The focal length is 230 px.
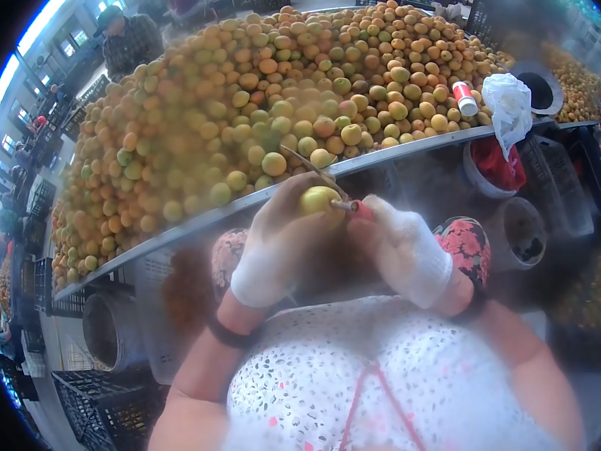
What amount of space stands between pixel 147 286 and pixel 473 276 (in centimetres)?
99.5

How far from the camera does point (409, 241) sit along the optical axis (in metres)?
0.18

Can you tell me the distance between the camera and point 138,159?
501mm

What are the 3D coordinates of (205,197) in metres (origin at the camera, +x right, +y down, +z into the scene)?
(-0.226, -0.066, 0.512)

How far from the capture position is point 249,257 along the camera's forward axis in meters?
0.21

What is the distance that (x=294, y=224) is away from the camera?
20.4 cm

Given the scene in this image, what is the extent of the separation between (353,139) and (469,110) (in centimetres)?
35.8

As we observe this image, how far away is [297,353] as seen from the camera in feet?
0.67

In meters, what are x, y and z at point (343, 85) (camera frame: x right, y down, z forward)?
(0.108, -0.382, 0.539)

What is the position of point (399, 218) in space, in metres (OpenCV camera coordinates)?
(0.088, -0.006, 0.192)

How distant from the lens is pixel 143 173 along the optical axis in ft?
1.68

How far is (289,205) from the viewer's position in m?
0.23

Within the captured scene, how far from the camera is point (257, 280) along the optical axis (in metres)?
0.21

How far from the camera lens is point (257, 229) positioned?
21.9 cm
